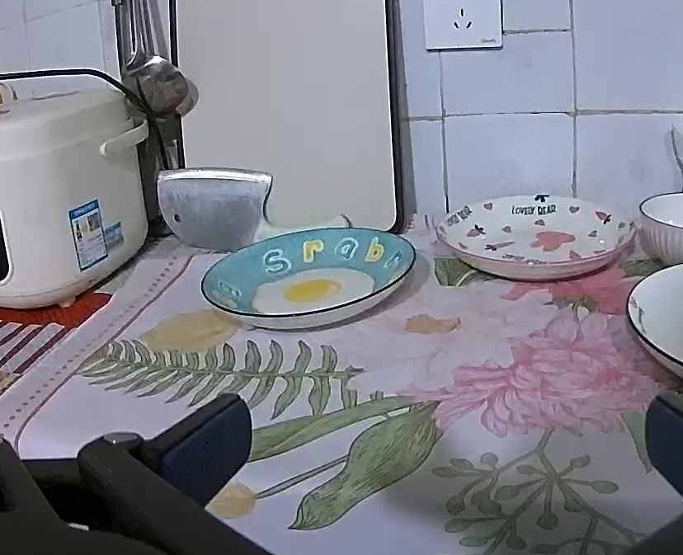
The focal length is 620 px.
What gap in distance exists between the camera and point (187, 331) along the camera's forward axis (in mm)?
537

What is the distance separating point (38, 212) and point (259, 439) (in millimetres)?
352

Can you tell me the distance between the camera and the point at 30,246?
1.871 ft

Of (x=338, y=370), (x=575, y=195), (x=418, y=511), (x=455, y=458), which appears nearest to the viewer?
(x=418, y=511)

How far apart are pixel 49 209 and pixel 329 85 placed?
1.073 feet

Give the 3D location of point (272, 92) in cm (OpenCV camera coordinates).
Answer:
(-8.2, -20.8, 67.7)

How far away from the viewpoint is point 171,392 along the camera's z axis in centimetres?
44.9

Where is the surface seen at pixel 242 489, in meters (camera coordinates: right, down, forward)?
(-0.061, 0.123, 0.345)

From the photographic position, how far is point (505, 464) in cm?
33.0

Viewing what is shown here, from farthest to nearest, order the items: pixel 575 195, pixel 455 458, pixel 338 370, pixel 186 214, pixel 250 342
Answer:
pixel 186 214 > pixel 575 195 > pixel 250 342 > pixel 338 370 > pixel 455 458

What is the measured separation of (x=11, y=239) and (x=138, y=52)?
10.36 inches

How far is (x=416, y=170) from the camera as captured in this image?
2.336 feet

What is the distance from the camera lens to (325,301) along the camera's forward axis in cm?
54.7

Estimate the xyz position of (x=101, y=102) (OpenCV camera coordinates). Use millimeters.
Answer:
(-269, -187, 626)

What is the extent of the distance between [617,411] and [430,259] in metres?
0.297

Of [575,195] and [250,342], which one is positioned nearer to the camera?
[250,342]

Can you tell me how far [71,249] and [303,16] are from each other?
0.353 meters

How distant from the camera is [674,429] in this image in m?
0.116

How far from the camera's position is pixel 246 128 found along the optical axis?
2.288 ft

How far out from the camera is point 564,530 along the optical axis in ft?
0.913

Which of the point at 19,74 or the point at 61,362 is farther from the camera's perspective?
the point at 19,74

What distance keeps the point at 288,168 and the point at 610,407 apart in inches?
18.07

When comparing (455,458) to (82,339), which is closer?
(455,458)
